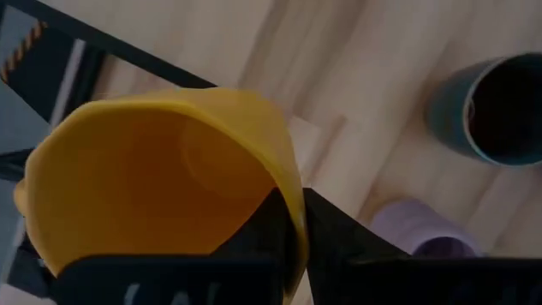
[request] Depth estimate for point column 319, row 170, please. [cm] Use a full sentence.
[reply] From where the picture was taken, point column 319, row 170 is about 36.8 cm away.
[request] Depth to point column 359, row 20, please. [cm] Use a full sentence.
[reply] Looking through the camera, point column 359, row 20 is about 33.7 cm away.
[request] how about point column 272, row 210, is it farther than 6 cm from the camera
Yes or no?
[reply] Yes
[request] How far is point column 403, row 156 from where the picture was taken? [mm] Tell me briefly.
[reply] The depth of point column 403, row 156 is 359 mm.
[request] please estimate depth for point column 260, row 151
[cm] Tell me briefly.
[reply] Point column 260, row 151 sits 7.3 cm from the camera.
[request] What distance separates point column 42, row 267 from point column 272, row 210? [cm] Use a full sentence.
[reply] The actual distance between point column 42, row 267 and point column 272, row 210 is close to 46.3 cm.
